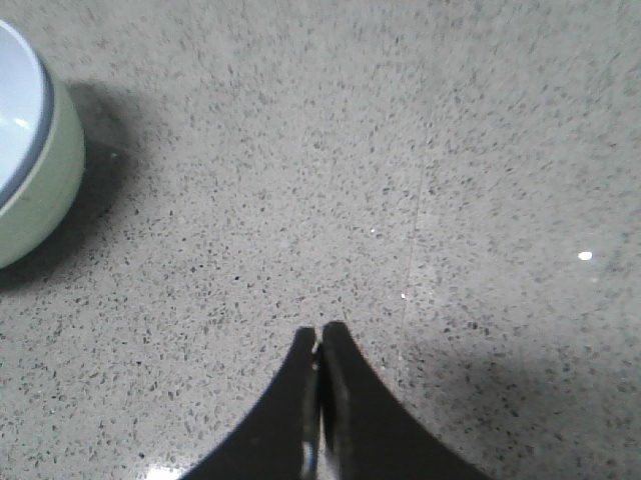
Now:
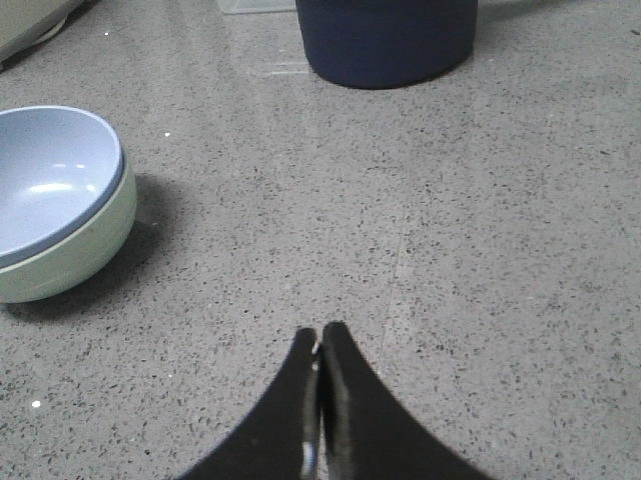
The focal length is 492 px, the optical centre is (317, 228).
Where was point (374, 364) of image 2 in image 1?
[392, 348]
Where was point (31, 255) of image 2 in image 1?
out of view
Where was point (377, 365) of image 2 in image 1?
[396, 349]
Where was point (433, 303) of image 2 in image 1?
[463, 265]
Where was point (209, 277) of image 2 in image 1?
[189, 231]
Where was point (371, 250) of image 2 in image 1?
[384, 191]
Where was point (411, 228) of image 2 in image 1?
[435, 157]
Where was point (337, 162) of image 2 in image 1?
[335, 57]
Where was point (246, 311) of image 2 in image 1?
[238, 278]
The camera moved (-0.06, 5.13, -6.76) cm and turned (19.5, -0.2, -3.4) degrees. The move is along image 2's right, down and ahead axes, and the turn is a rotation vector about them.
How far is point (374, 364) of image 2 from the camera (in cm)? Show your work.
Same point in image 1: (392, 348)
Lens distortion: small
Without the rotation = (392, 348) rotated by (-19.5, 0.2, 3.4) degrees = (392, 556)
Disparity in y = 556 - 364 = 192 px
Pixels from centre = 556 - 228 = 328 px
Depth = (focal length × move down - pixels from centre × move ahead) / disparity = (492 × 5.13 - 328 × (-6.76)) / 192 = (2523.96 - (-2217.28)) / 192 = 4741.24 / 192 = 24.7 cm
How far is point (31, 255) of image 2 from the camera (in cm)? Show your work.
Same point in image 1: out of view, so can't triangulate
Depth by eye ≈ 26.3 cm
